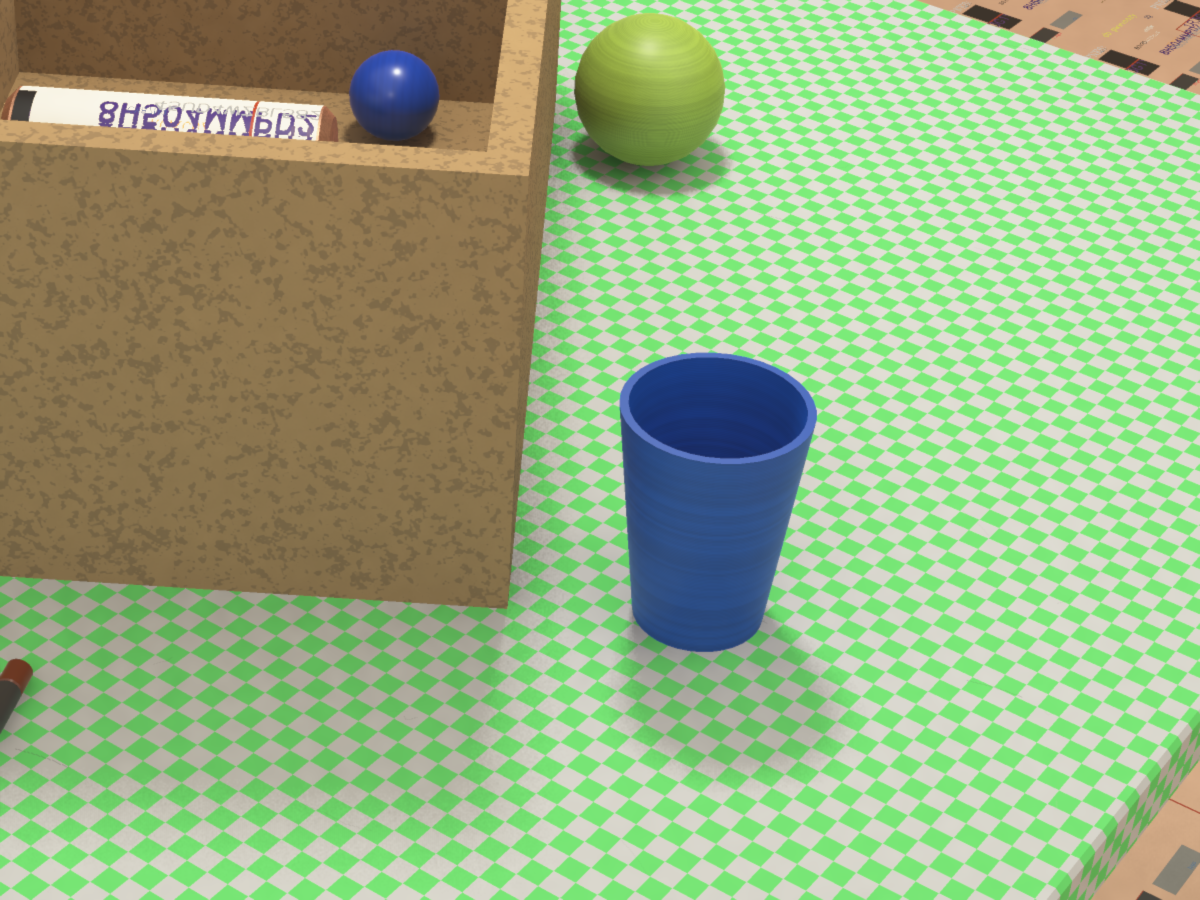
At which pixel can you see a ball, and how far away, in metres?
(394, 95), 1.131 metres

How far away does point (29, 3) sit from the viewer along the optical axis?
1.170 metres

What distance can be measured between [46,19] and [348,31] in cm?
13.7

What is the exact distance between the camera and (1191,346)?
1060 millimetres

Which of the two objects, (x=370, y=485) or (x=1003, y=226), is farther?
(x=1003, y=226)

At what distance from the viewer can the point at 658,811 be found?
2.675ft

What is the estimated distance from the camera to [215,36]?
117.7cm

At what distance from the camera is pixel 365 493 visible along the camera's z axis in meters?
0.868

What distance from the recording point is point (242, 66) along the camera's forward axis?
118.5 cm

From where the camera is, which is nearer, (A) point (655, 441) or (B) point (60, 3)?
(A) point (655, 441)

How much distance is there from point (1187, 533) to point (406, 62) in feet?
1.329

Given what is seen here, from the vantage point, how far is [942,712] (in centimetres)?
86.3

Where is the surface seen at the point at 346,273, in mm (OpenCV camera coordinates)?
(-80, -56, 819)

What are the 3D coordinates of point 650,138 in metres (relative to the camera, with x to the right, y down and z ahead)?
(0.022, -0.135, 1.124)

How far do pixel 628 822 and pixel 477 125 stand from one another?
45.3cm

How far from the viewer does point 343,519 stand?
2.868 feet

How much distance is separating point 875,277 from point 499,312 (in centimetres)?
30.5
